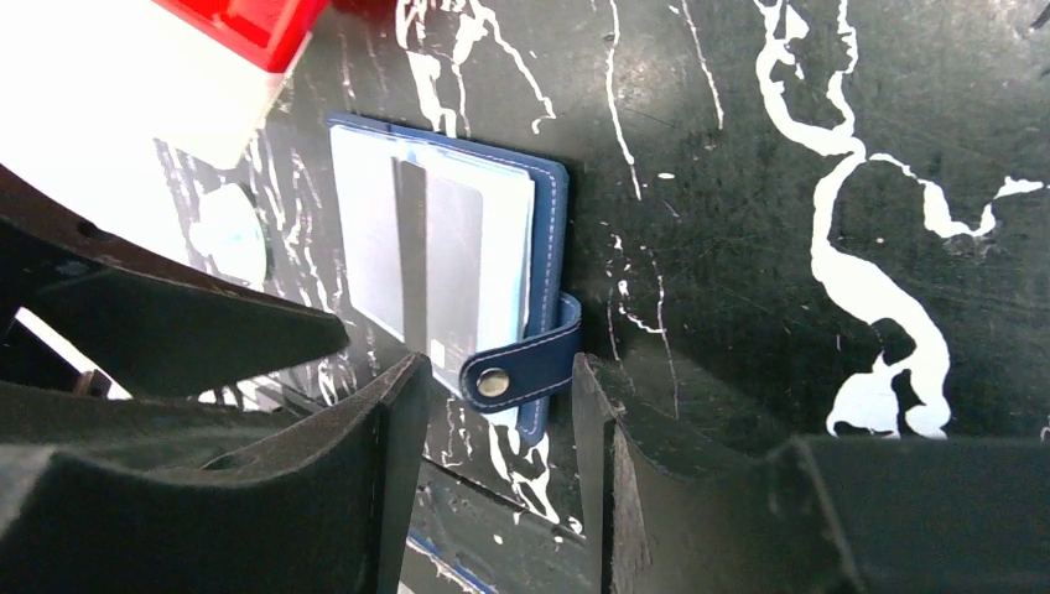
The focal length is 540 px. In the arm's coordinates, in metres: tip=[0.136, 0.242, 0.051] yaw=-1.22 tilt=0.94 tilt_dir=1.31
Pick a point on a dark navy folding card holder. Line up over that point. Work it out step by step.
Dark navy folding card holder: pixel (511, 376)
Where the gripper would land: (551, 342)
Error right in the picture ~ -0.005 m
Error up in the picture ~ -0.010 m
Picture right, in the arm's axes = (cos(yaw), sin(yaw)) = (cos(-1.22), sin(-1.22)) = (0.344, -0.939)
Picture up, in the arm's axes = (-sin(yaw), cos(yaw)) = (0.939, 0.344)
Move = error right * picture right + error up * picture up = -0.005 * (0.344, -0.939) + (-0.010) * (0.939, 0.344) = (-0.011, 0.001) m
Target = tip + move = (0.136, 0.242) + (-0.011, 0.001) = (0.125, 0.243) m
Distance to move = sqrt((-0.011)**2 + 0.001**2) = 0.011 m
Lined up before the move (within 0.02 m)? 0.011 < 0.02, so yes
